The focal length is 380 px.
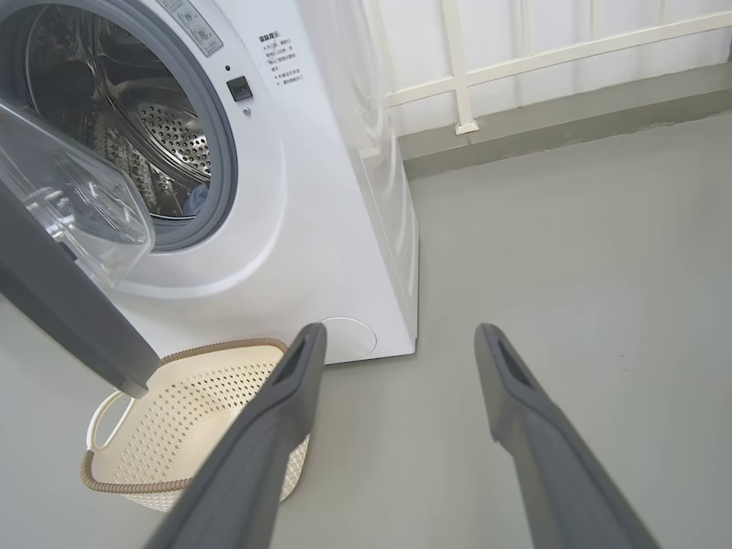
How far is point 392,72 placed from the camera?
1044 millimetres

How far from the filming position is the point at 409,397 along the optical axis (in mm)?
555

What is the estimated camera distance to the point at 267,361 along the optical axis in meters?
0.59

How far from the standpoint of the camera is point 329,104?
373mm

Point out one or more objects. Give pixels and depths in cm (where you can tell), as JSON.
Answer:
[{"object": "door", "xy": [15, 252]}, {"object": "basket", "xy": [206, 397], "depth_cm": 64.3}, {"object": "white railing", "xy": [457, 69], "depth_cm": 102.0}]

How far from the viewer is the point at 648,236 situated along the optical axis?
2.139ft

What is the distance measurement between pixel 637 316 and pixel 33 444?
1.11m

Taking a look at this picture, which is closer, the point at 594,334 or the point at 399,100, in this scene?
the point at 594,334

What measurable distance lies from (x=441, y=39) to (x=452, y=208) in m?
0.47

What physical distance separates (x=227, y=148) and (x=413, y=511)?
464mm

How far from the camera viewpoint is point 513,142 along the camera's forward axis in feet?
3.58

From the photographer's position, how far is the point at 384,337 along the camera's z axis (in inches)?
22.66

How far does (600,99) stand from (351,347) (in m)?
1.05

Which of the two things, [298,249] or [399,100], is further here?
[399,100]

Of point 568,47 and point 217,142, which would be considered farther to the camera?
point 568,47

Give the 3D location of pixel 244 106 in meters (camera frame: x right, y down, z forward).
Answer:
(-0.128, -0.177, 0.400)

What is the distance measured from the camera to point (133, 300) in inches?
23.06

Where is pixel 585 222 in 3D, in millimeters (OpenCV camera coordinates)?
(451, -108, 748)
